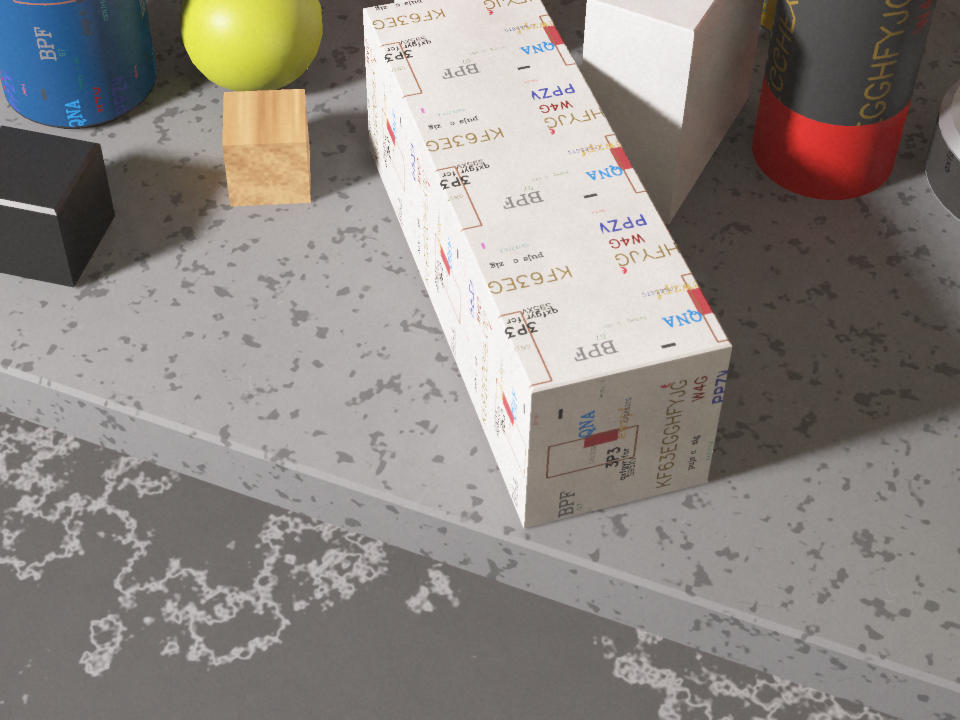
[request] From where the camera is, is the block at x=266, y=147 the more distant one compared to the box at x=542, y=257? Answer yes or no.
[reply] yes
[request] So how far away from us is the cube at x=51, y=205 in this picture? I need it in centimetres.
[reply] 63.2
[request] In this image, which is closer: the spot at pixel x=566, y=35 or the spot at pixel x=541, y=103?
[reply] spot at pixel x=541, y=103
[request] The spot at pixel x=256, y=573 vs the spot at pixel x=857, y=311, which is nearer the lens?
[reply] spot at pixel x=857, y=311
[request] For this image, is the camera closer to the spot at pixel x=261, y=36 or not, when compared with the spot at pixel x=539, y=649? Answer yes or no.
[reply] yes
